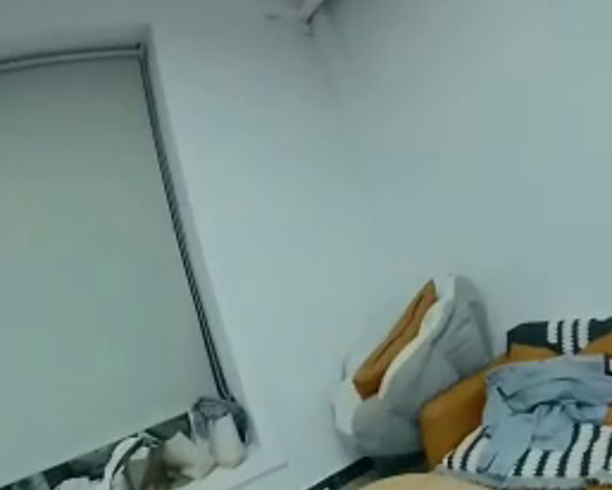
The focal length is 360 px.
The distance between the lens and the spot at column 272, row 34 is 1.99 metres.
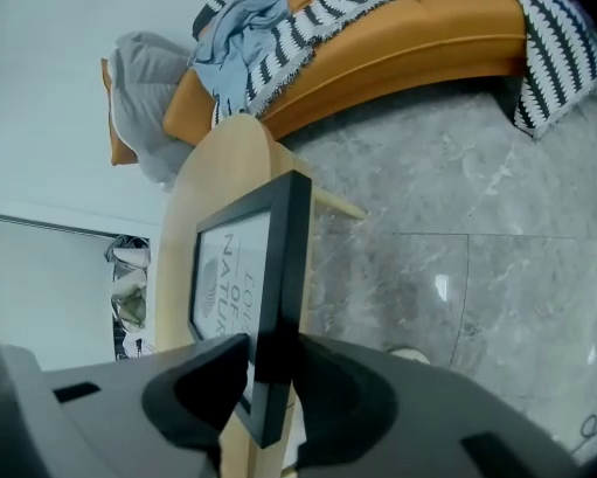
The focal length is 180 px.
The distance between the lens and the spot at column 159, row 127 is 0.49 metres.
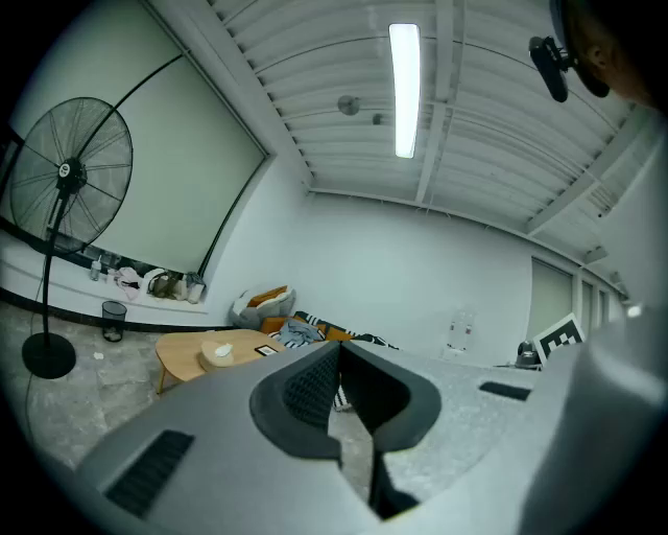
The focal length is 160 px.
The distance between the lens and the spot at column 297, row 335 is 1.68 metres.
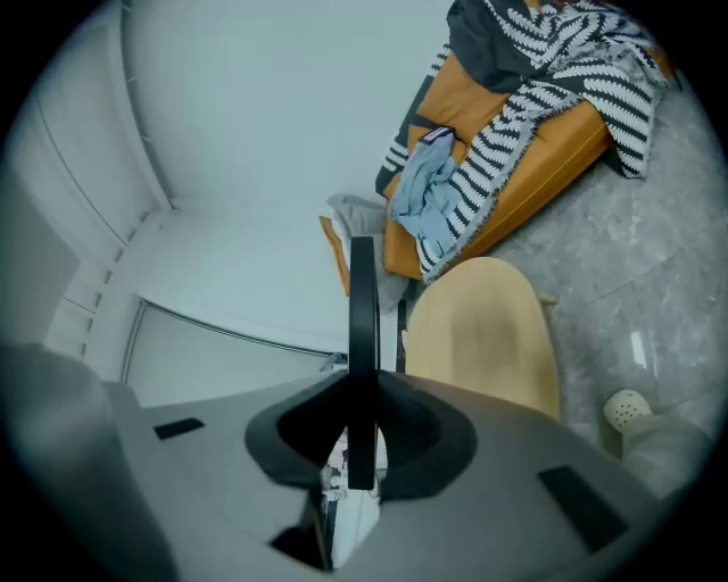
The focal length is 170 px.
The distance between the lens and the spot at column 478, row 387 is 0.31 metres.
